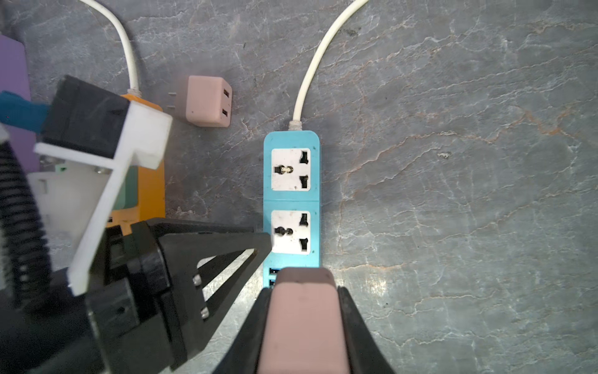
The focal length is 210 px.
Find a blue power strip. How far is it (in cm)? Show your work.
Pixel: (293, 200)
Edge pixels: (263, 208), (320, 208)
Apparent size = 320 − 263 = 57 px
Physical size ≈ 4.9 cm
Depth = focal length × physical size / apparent size = 210 × 4.9 / 57 = 18.1 cm
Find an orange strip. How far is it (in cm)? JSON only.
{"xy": [150, 181], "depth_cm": 21.0}
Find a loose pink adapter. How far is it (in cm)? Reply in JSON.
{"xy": [207, 102], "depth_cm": 19.5}
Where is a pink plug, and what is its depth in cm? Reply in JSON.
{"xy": [304, 323], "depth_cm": 6.7}
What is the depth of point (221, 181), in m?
0.219
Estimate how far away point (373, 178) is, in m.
0.199
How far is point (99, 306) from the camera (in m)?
0.087
